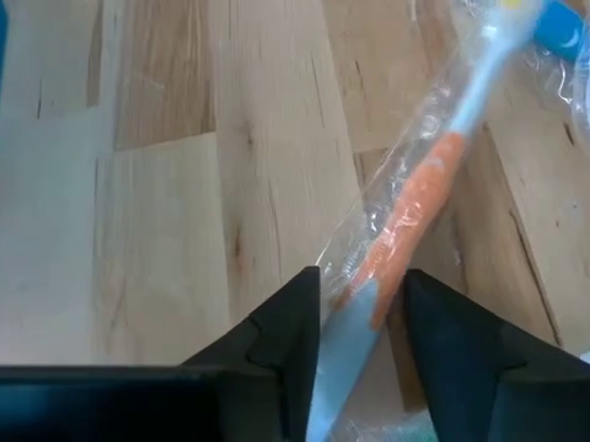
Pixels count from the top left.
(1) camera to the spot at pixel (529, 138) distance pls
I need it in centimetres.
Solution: 11.6 cm
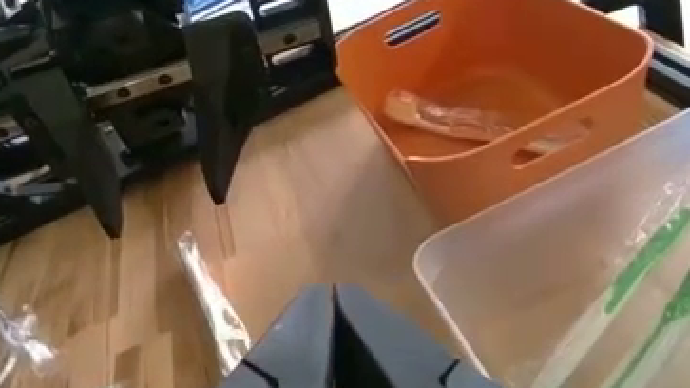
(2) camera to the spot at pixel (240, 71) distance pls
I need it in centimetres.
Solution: 27.1 cm
